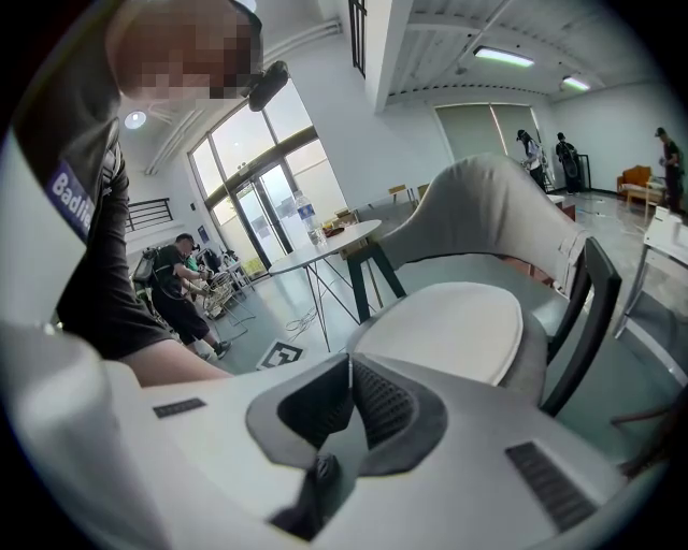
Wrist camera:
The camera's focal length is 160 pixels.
Which is more close to camera, pixel (433, 299) or pixel (313, 200)?
1) pixel (433, 299) 2) pixel (313, 200)
Answer: 1) pixel (433, 299)
Would you say pixel (244, 187) or pixel (453, 156) is farther from the camera?
1) pixel (453, 156) 2) pixel (244, 187)
Answer: 2) pixel (244, 187)
I need to know which is nearer the camera, pixel (264, 242) or pixel (421, 133).
1) pixel (264, 242) 2) pixel (421, 133)
Answer: 2) pixel (421, 133)
Could you estimate how far pixel (361, 315) is from the camera?
1) 0.8 metres 2) 0.5 metres
Answer: 2) 0.5 metres
